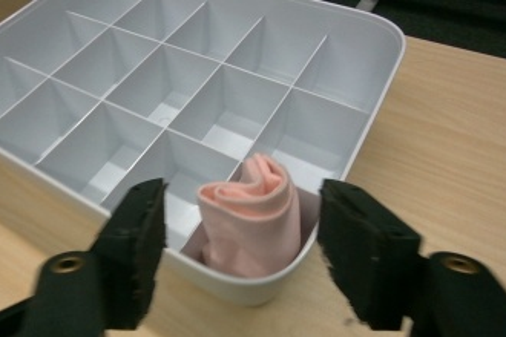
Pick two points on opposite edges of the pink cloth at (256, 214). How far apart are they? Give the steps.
Actual size ≈ 4.8 cm
Endpoints: (203, 220), (297, 211)
Size in pixels = √((297 - 203)² + (220 - 211)²) = 94 px
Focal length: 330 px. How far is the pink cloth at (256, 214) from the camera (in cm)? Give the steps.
Distance from the camera = focal length · actual size / size in pixels = 330 · 4.8 / 94 = 16.9 cm
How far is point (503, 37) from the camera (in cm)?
141.1
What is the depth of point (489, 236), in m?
0.240
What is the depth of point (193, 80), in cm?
30.9
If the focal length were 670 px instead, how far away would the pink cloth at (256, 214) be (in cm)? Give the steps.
Distance from the camera = focal length · actual size / size in pixels = 670 · 4.8 / 94 = 34.2 cm
